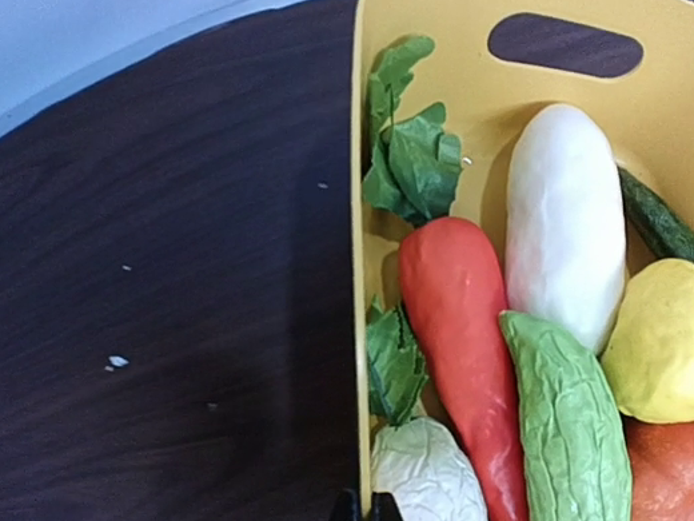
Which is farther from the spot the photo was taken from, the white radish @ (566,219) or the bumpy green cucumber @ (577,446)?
The white radish
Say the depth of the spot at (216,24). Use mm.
258 mm
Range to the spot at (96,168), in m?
0.228 m
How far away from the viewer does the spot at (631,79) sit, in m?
0.182 m
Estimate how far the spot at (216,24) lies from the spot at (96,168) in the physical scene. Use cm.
12.0 cm
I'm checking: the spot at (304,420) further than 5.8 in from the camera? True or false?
True
